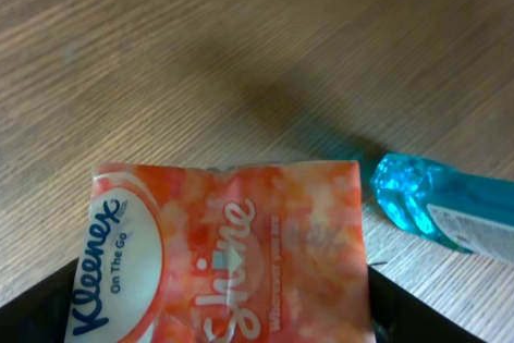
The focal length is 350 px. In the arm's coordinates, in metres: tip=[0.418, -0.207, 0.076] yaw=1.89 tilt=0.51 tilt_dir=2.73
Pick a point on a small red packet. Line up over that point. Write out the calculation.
Small red packet: pixel (223, 255)
Going straight down, the gripper lands at: (217, 275)
Offset right in the picture ≈ -0.004 m
Offset up in the picture ≈ 0.012 m
Picture right, in the arm's axes = (cos(yaw), sin(yaw)) = (cos(1.89), sin(1.89)) = (-0.314, 0.949)
Picture up, in the arm's axes = (-sin(yaw), cos(yaw)) = (-0.949, -0.314)
Move = offset right · picture right + offset up · picture up = -0.004 · (-0.314, 0.949) + 0.012 · (-0.949, -0.314) = (-0.010, -0.008) m
Target = tip + move = (0.418, -0.207) + (-0.010, -0.008) = (0.408, -0.215) m
Distance to move = √((-0.010)² + (-0.008)²) = 0.013 m
Lined up before moving (within 0.02 m)? 0.013 < 0.02, so yes
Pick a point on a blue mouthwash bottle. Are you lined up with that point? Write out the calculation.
Blue mouthwash bottle: pixel (499, 218)
Going straight down, the gripper lands at: (217, 275)
Offset right in the picture ≈ 0.133 m
Offset up in the picture ≈ 0.001 m
Picture right, in the arm's axes = (cos(yaw), sin(yaw)) = (cos(1.89), sin(1.89)) = (-0.314, 0.949)
Picture up, in the arm's axes = (-sin(yaw), cos(yaw)) = (-0.949, -0.314)
Move = offset right · picture right + offset up · picture up = 0.133 · (-0.314, 0.949) + 0.001 · (-0.949, -0.314) = (-0.043, 0.126) m
Target = tip + move = (0.418, -0.207) + (-0.043, 0.126) = (0.375, -0.081) m
Distance to move = √((-0.043)² + 0.126²) = 0.133 m
Lined up (within 0.02 m)? 0.133 ≥ 0.02, so no
